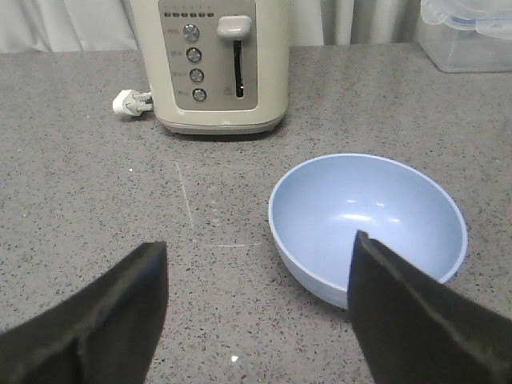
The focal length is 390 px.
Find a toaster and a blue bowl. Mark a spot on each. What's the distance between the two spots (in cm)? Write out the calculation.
Toaster: at (216, 55), depth ~ 36.0 cm
Blue bowl: at (331, 196), depth ~ 33.3 cm
Offset in the image plane ~ 16.2 cm
Depth offset = 36.0 - 33.3 = 2.7 cm
Total distance = sqrt(offset in the image plane**2 + depth offset**2) = sqrt(16.2**2 + 2.7**2) = 16.4 cm
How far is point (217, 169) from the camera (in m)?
0.40
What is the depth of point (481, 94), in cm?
49.7
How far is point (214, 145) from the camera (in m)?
0.43
